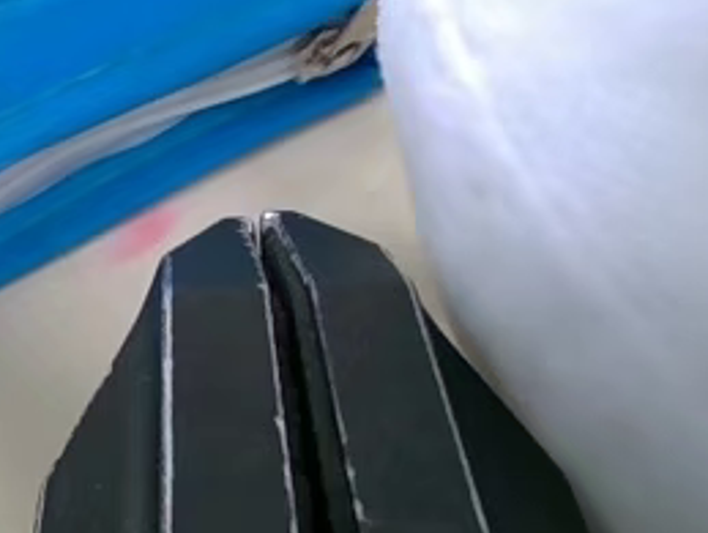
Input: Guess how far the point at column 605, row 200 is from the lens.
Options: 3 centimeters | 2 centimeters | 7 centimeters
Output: 7 centimeters
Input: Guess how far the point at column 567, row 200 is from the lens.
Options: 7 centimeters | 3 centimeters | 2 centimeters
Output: 7 centimeters
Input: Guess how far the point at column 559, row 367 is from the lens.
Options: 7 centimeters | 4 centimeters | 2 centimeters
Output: 7 centimeters
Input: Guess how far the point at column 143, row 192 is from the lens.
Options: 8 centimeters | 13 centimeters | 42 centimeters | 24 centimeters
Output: 13 centimeters
